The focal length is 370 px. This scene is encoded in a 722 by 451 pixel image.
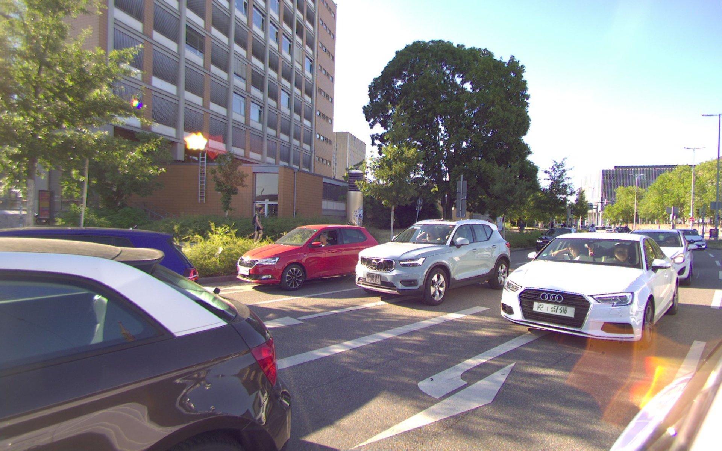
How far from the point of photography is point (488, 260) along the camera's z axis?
844 cm

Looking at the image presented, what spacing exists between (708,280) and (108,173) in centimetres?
2874

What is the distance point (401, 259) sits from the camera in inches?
272

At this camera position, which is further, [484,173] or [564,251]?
[484,173]

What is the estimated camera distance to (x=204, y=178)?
28.4m

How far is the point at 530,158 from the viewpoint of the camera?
36.8 metres

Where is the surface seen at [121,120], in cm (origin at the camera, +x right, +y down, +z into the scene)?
(-620, -257, 984)

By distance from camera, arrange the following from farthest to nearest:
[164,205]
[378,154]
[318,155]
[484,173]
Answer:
1. [318,155]
2. [484,173]
3. [164,205]
4. [378,154]

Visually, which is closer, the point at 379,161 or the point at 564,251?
the point at 564,251

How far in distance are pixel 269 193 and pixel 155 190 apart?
8905 millimetres

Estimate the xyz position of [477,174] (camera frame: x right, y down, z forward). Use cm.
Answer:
(1184, -442, 3659)

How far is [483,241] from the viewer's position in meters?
8.40

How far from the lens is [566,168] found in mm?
31610

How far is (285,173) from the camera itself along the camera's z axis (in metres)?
27.4

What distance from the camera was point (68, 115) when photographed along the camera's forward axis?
7939 millimetres

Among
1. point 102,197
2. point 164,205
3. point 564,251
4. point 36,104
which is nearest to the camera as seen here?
point 564,251

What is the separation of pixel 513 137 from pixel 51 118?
3166cm

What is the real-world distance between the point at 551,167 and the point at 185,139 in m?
32.8

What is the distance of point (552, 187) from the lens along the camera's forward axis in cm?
3214

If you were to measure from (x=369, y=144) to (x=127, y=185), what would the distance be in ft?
57.3

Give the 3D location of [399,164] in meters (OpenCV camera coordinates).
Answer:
(1.68, -2.10, 14.47)

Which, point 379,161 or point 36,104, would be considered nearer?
point 36,104

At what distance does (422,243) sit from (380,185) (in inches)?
312
